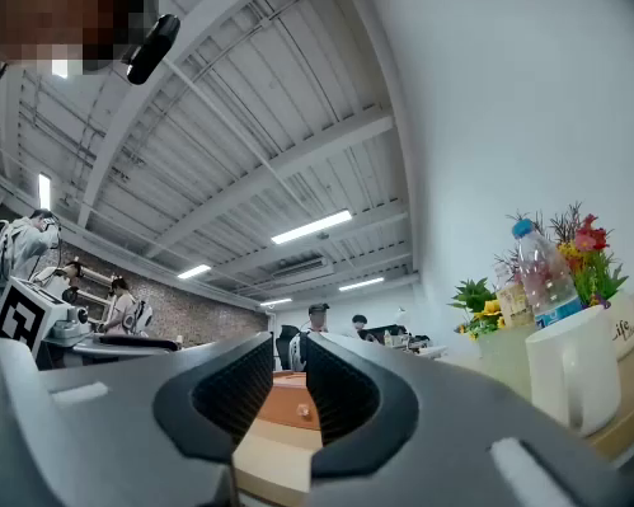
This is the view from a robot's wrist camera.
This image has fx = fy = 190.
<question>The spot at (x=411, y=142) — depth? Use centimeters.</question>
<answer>about 189.5 cm</answer>
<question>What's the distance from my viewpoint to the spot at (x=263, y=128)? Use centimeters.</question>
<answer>about 192.4 cm</answer>
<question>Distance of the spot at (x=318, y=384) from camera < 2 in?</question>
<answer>no</answer>
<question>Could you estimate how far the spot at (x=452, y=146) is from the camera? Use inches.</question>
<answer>about 47.4 in</answer>
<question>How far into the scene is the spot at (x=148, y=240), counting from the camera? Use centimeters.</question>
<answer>about 303.2 cm</answer>
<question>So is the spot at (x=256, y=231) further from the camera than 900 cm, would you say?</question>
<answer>no</answer>
